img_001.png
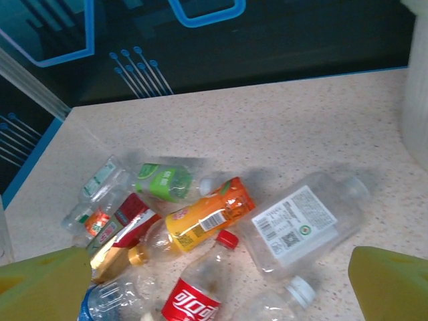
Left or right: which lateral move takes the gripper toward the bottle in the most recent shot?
right
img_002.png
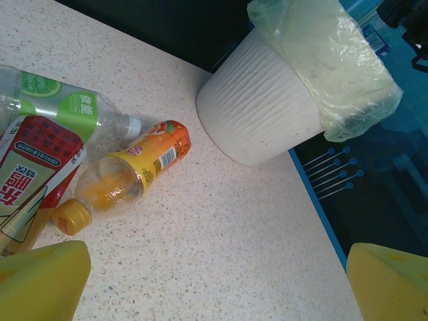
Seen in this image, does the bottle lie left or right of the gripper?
left
